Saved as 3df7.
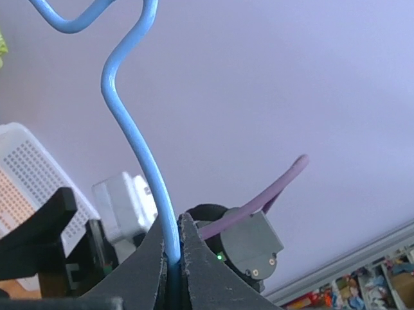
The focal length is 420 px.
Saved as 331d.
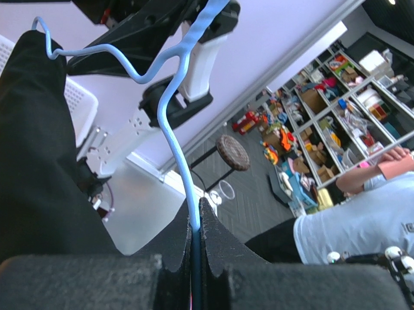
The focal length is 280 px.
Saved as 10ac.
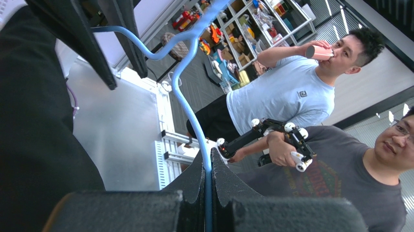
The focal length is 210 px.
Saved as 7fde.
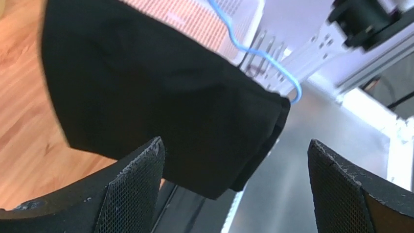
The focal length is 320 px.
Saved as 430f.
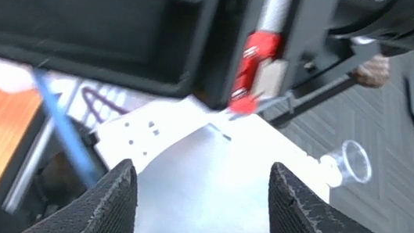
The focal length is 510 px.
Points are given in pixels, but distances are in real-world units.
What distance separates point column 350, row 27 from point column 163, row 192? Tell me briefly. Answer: The distance is about 64.2cm.
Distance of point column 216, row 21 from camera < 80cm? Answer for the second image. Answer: yes
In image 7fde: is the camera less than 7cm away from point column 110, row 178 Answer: no
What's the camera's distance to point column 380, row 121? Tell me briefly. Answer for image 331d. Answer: Around 417.6cm.
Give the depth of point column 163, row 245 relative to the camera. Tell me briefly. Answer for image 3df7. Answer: 10.8cm.
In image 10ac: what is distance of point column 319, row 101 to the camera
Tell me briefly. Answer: The camera is 102.3cm from point column 319, row 101.
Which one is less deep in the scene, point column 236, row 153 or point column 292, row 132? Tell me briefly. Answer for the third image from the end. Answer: That's point column 292, row 132.
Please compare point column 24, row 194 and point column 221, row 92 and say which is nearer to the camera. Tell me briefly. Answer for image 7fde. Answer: Going with point column 221, row 92.
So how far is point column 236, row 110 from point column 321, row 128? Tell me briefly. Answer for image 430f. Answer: Around 274.0cm, point to point.
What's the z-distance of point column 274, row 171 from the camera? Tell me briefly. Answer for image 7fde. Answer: 72.2cm or so.
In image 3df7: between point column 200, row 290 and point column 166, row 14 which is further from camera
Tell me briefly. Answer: I think point column 166, row 14.
